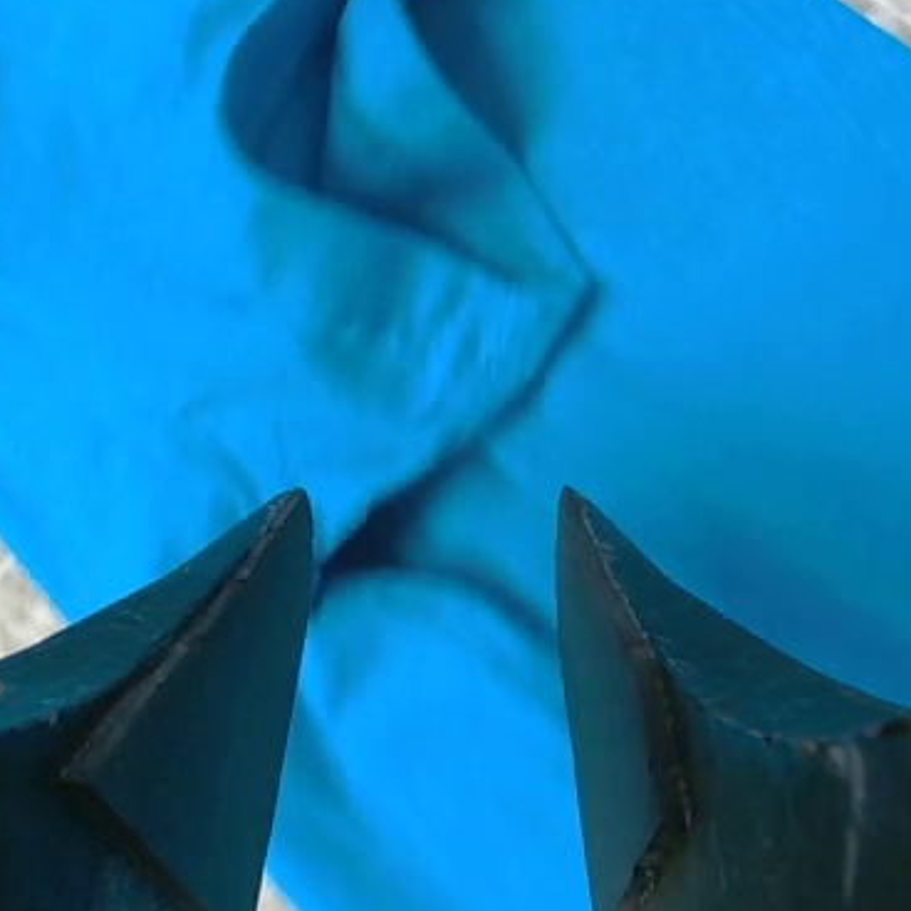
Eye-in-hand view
* **the teal fabric seen at <540, 271> horizontal side vs hand:** right
* **gripper advance to level with the teal fabric seen at <540, 271> (centimeters):** 5.0
